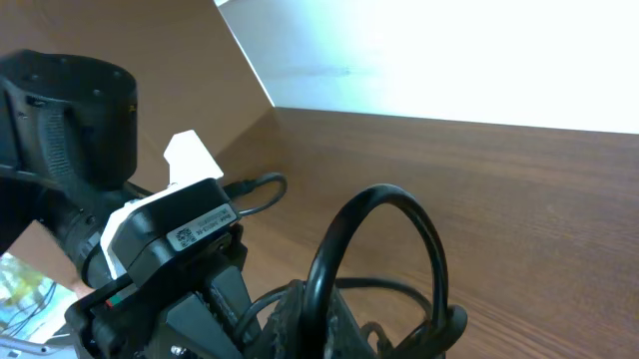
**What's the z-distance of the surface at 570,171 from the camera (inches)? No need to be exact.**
Around 20 in.

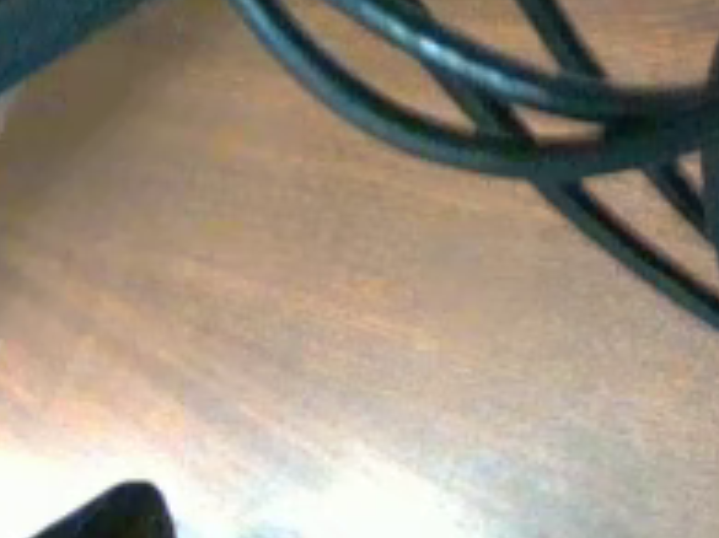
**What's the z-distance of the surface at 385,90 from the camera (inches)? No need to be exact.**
Around 26 in.

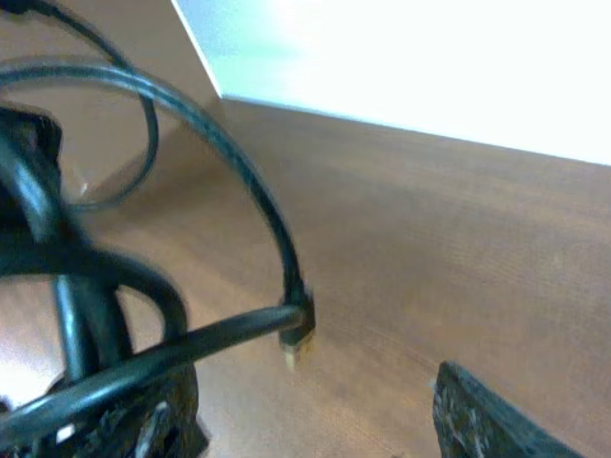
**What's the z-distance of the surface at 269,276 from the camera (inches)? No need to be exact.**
Around 24 in.

